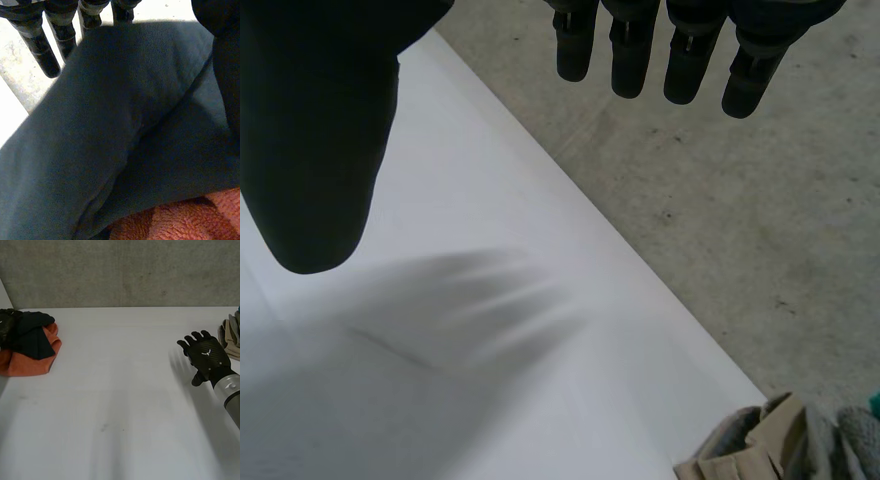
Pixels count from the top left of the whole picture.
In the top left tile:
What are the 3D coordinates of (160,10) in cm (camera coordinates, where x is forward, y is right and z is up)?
(46.2, 9.6, 26.1)

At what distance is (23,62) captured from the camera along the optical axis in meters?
0.448

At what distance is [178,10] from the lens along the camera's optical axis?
0.466 m

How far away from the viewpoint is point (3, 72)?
0.445m

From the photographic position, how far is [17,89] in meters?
0.453

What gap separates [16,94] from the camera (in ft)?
1.489

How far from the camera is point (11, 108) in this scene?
1.275 feet

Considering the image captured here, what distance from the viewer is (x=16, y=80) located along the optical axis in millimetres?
451

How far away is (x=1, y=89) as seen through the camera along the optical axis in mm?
398
